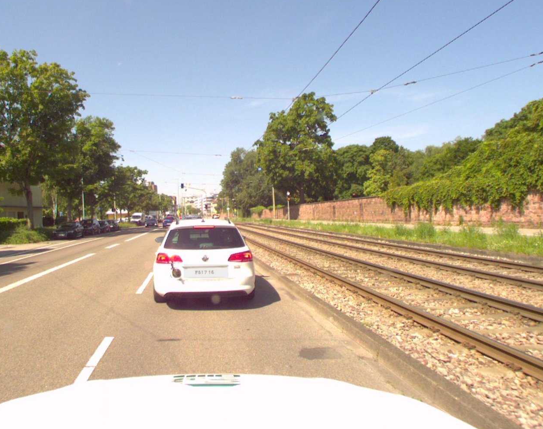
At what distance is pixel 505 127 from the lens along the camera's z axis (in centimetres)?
2207

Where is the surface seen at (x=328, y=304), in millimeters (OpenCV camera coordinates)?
(765, 1313, 6419)

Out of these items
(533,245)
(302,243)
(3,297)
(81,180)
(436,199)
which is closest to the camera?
(3,297)

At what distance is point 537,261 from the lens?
11.5m

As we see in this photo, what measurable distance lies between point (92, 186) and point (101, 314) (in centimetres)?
4631

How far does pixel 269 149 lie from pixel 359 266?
145ft

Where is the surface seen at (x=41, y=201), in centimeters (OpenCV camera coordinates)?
(-2959, -169, 4947)

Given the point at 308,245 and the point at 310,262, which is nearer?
the point at 310,262

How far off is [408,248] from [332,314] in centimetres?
1047

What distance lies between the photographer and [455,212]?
25441 millimetres

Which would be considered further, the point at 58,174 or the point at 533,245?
the point at 58,174

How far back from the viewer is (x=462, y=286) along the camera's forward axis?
8496 millimetres

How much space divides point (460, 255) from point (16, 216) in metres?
45.9

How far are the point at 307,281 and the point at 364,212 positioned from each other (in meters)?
28.7

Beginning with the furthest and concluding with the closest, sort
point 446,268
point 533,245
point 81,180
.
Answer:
point 81,180
point 533,245
point 446,268

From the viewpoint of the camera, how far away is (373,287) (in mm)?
8647

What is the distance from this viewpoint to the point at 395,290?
27.4ft

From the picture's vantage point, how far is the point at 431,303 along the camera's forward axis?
716 cm

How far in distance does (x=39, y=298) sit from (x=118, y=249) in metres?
11.4

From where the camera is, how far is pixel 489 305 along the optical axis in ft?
23.2

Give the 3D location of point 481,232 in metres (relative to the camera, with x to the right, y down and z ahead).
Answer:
(7.25, 0.62, 16.59)

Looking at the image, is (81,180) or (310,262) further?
(81,180)

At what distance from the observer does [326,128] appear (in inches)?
2455
